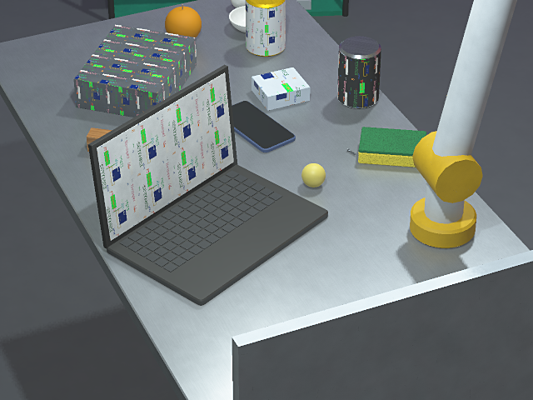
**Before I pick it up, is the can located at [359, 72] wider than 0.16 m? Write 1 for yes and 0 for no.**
0

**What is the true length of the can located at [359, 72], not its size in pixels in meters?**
0.13 m

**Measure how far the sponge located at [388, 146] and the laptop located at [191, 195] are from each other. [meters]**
0.35 m

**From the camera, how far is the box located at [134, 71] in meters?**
2.93 m

